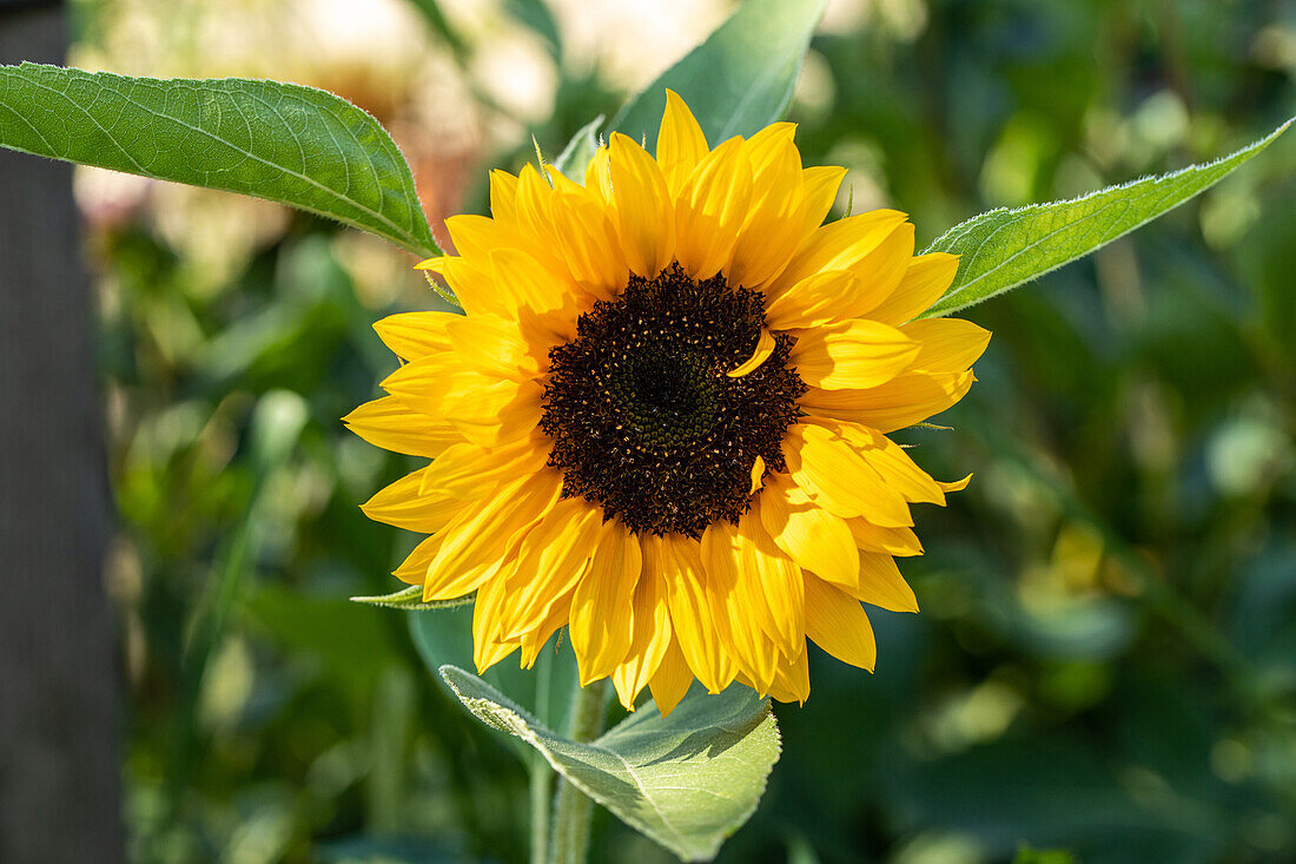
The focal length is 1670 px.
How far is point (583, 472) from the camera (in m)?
0.362
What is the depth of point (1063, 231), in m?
0.329
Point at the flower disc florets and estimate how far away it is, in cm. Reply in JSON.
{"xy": [670, 402], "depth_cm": 37.6}
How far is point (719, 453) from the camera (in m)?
0.362
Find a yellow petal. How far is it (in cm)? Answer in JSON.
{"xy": [891, 400], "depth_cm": 33.9}
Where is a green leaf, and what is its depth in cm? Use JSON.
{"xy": [656, 762], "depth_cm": 32.6}
